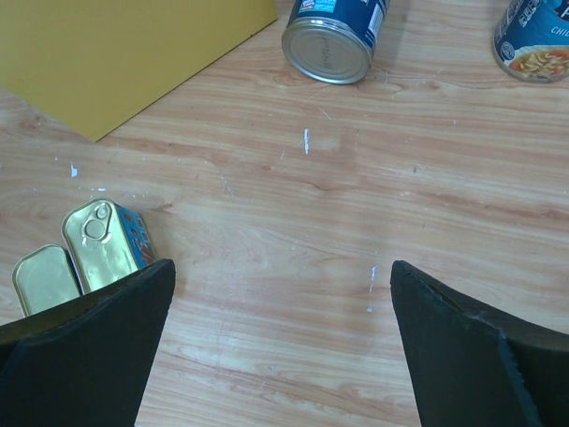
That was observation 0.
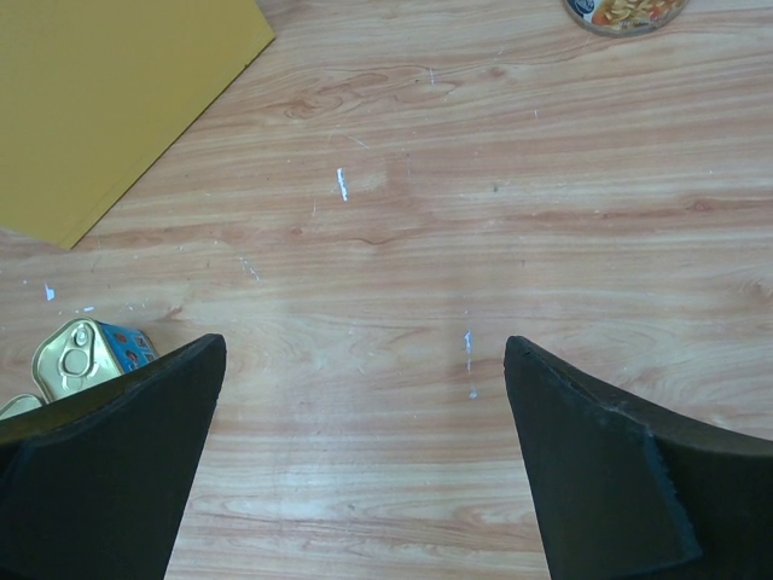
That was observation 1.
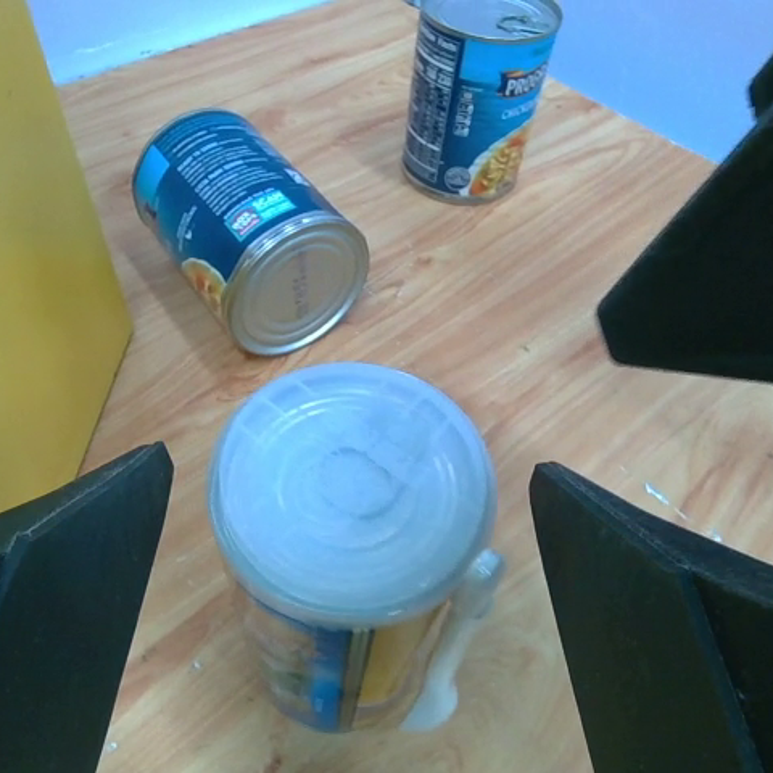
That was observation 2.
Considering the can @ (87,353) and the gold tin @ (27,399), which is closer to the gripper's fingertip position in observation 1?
can
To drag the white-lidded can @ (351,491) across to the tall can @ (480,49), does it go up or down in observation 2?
up
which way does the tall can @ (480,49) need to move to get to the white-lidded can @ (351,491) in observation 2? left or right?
left
